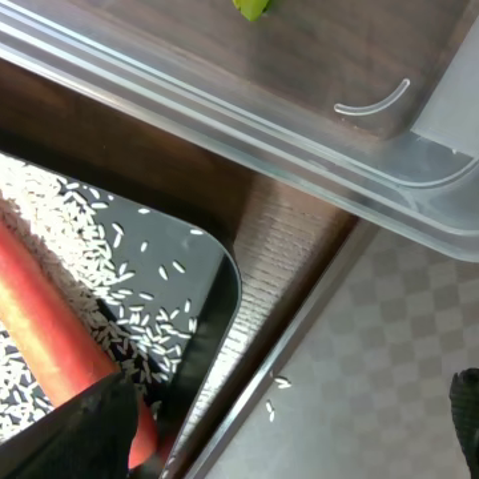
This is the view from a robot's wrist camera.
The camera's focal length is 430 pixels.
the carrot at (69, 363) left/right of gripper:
left
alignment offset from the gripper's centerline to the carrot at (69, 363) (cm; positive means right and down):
-9.5, 5.5
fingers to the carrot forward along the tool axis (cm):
6.9
